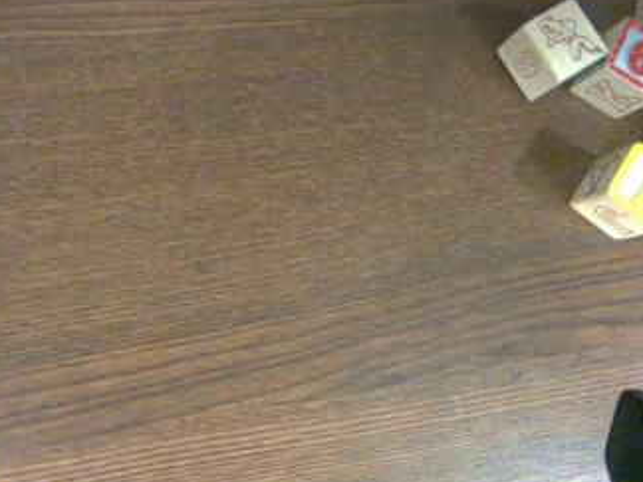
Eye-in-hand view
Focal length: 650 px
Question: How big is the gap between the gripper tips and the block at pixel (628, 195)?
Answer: 0.236 metres

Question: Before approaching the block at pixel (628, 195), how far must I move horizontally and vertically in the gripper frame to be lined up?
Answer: right by 0.144 metres, down by 0.047 metres

